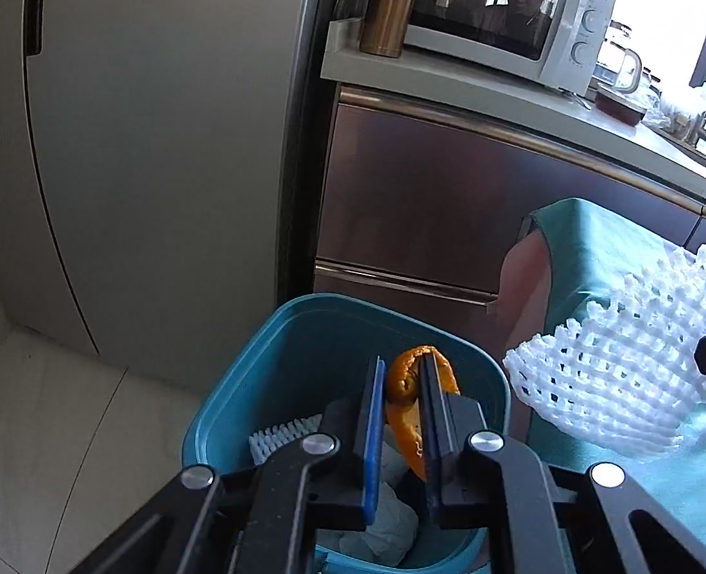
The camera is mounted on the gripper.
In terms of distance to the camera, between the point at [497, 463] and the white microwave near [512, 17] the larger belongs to the white microwave near [512, 17].
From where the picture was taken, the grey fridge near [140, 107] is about 45.6cm away.
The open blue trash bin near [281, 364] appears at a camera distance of 31.5cm.
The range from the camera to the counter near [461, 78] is 49.4cm.
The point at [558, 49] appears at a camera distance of 54.3cm.
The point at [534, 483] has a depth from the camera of 6.4cm.
